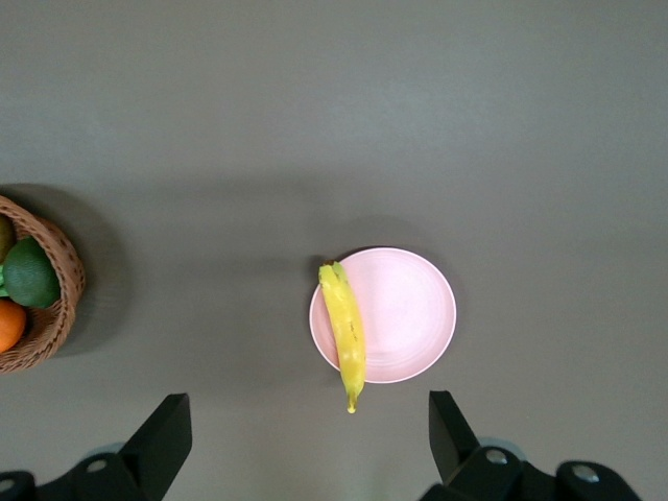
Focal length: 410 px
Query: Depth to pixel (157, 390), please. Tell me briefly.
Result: Along the camera's viewing axis, pixel (157, 390) is 0.60 m out.
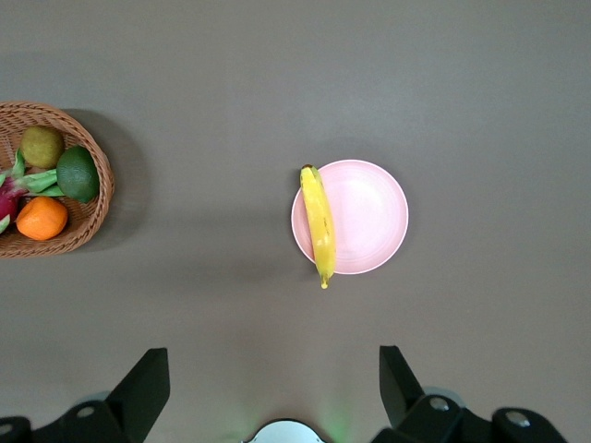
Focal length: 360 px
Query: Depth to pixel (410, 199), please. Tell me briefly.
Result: Along the camera's viewing axis, pixel (410, 199) is 0.61 m out.
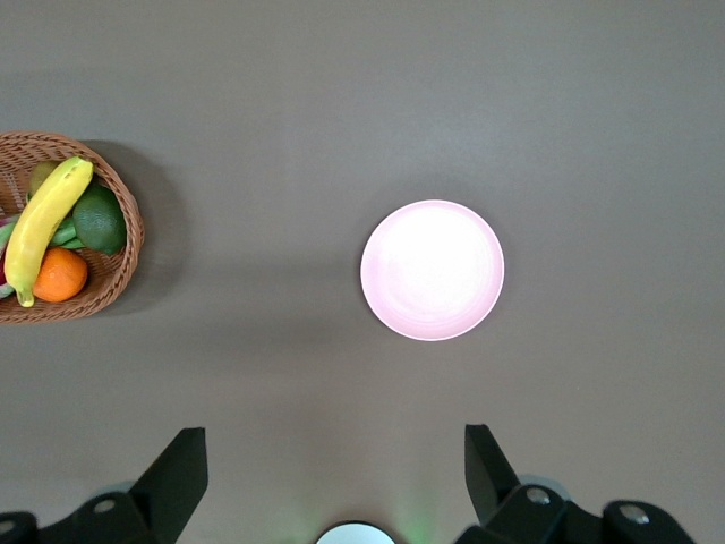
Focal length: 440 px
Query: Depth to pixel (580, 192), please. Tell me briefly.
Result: Along the camera's viewing axis, pixel (580, 192) is 0.60 m out.
